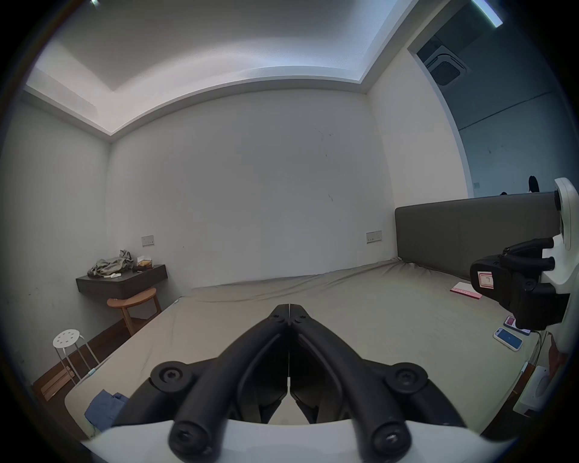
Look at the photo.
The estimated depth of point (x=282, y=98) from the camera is 4.5 feet.
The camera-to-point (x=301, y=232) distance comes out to 4.7 feet.
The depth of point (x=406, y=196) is 4.3 feet.
